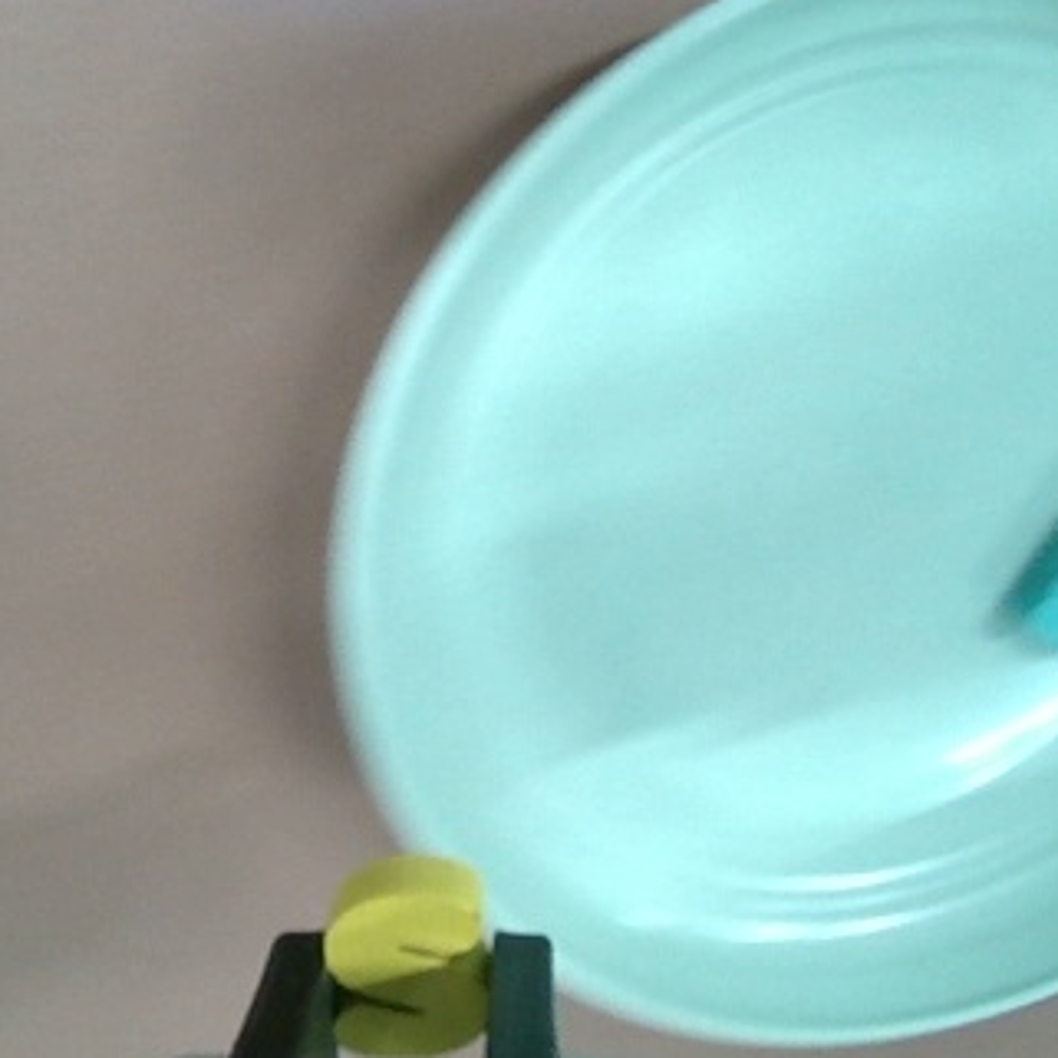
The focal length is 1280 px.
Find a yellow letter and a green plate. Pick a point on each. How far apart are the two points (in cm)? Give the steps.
Yellow letter: at (407, 957), depth ~ 14.5 cm
Green plate: at (822, 413), depth ~ 21.7 cm
Gap in the image plane ~ 9.5 cm
Depth gap = 21.7 - 14.5 = 7.2 cm
Distance = sqrt(gap in the image plane**2 + depth gap**2) = sqrt(9.5**2 + 7.2**2) = 11.9 cm
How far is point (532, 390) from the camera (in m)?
0.20
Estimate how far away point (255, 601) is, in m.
0.22
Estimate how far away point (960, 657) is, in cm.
24.0
